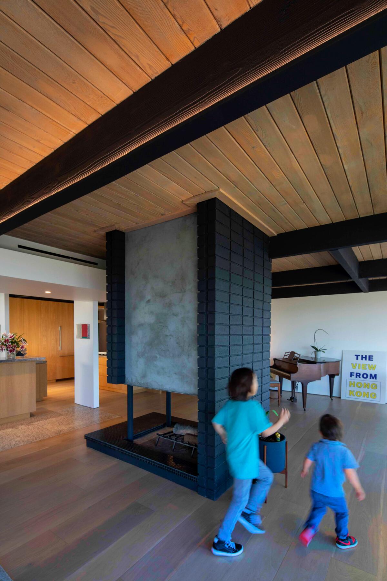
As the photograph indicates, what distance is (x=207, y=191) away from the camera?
2.82m

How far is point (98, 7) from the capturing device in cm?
119

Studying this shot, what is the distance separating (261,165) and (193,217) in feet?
3.46

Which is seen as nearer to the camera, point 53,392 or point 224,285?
point 224,285

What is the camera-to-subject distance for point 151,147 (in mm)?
1518

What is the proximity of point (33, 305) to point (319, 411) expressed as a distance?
802 cm

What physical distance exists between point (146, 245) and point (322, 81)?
8.30 feet

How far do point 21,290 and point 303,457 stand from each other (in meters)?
4.95

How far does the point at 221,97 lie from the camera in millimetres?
1226

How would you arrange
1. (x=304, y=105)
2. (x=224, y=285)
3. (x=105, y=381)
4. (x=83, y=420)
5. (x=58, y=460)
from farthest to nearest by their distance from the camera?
(x=105, y=381) → (x=83, y=420) → (x=58, y=460) → (x=224, y=285) → (x=304, y=105)

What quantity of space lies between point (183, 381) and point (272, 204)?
80.4 inches

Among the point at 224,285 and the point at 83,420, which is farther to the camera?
the point at 83,420

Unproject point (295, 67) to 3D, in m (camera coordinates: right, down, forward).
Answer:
(0.35, -0.77, 1.06)

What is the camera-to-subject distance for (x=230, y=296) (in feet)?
10.4

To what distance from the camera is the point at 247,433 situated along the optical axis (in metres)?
2.03

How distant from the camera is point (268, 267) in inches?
163

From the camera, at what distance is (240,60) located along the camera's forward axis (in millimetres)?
1182

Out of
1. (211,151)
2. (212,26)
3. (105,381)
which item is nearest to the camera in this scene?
(212,26)

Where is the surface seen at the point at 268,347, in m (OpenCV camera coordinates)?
(1.04, 0.79, 4.21)

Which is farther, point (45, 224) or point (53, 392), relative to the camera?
point (53, 392)

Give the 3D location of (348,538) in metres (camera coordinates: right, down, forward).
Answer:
(1.12, 1.78, 2.19)

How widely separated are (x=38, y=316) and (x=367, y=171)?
9.10 m

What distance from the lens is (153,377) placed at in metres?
3.51
